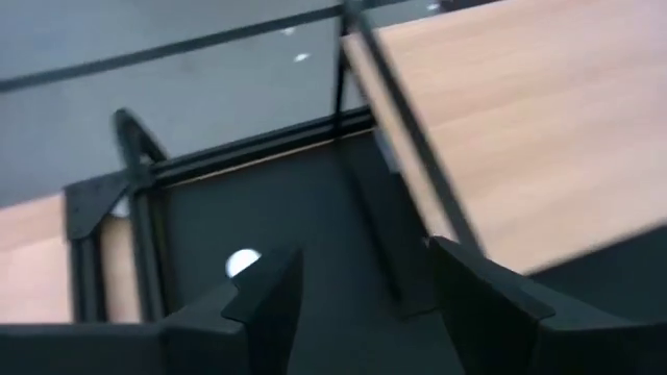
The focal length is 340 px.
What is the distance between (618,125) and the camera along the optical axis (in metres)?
0.23

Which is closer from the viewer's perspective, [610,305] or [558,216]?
[558,216]

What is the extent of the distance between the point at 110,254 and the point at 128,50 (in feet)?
5.05

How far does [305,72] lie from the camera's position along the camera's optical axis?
57.32 inches

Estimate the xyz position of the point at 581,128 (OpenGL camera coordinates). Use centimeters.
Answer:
(16.3, 4.1, -22.3)

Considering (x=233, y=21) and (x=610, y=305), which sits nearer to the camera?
(x=610, y=305)

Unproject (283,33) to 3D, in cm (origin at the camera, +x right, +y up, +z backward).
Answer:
(-23.9, 71.8, -153.8)

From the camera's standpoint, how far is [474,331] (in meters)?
0.08

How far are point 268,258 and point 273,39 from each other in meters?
1.62

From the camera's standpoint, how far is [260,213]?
35.0cm

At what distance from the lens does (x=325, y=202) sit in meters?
0.36

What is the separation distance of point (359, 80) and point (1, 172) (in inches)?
64.41

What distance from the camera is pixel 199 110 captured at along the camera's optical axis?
1.38 metres

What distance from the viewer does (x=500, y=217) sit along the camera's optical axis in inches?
7.82

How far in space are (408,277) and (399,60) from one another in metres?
0.20

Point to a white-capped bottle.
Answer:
[242, 261]

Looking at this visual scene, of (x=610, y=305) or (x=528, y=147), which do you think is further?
(x=610, y=305)

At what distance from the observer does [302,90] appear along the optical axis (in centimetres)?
142.5
